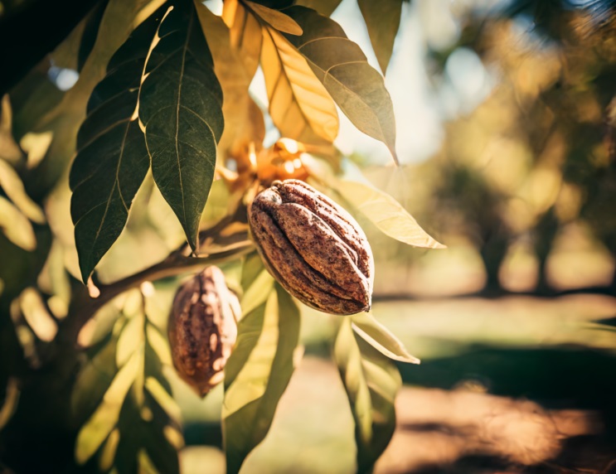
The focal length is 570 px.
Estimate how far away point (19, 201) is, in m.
0.597
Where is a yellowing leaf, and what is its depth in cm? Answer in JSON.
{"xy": [345, 75], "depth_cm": 48.4}
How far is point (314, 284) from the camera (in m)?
0.475
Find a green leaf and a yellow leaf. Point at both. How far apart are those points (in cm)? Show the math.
Green leaf: pixel (111, 151), depth ≈ 46.8 cm
Yellow leaf: pixel (296, 93), depth ≈ 53.8 cm
Difference in the image plane ≈ 16.3 cm
Depth difference = 53.8 - 46.8 = 7.0 cm
Straight-line distance = sqrt(difference in the image plane^2 + depth difference^2) = sqrt(16.3^2 + 7.0^2) = 17.7 cm
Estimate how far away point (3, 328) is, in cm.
59.4
